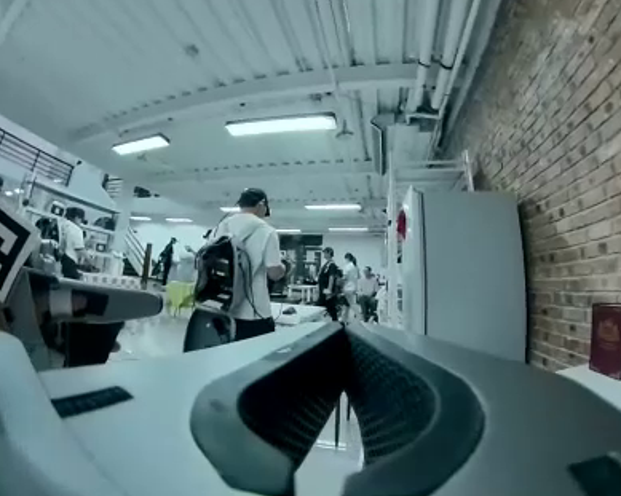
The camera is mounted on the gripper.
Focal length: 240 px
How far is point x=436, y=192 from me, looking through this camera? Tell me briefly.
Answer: Close to 103.7 centimetres.
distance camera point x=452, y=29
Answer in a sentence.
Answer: Point x=452, y=29 sits about 92.8 centimetres away.
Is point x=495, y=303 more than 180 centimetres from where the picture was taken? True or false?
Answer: False.
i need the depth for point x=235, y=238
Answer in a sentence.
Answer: I'd say 139.8 centimetres.
